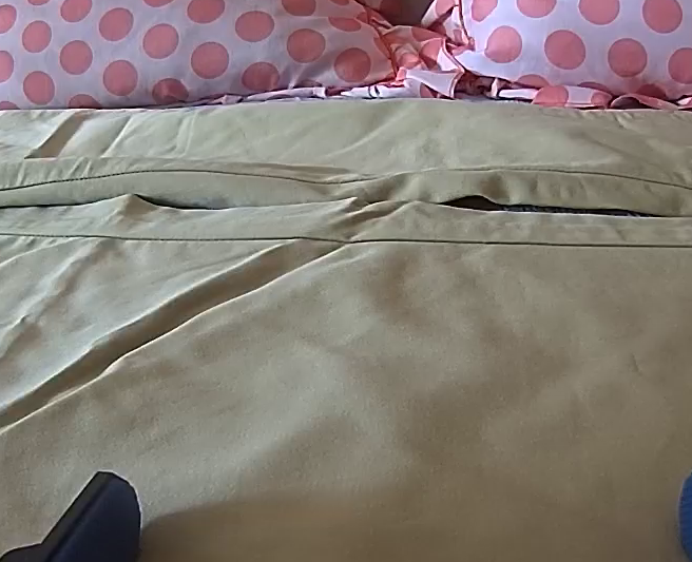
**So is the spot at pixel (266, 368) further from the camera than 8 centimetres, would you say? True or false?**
True

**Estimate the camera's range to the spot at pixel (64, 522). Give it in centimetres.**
Roughly 9.1 centimetres

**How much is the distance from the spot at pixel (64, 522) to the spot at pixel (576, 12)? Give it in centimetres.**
Roughly 42.5 centimetres

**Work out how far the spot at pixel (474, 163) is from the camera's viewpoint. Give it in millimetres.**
Roughly 269 millimetres

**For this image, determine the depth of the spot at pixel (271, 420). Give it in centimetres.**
Roughly 13.9 centimetres

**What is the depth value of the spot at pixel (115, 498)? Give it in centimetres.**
Roughly 10.3 centimetres

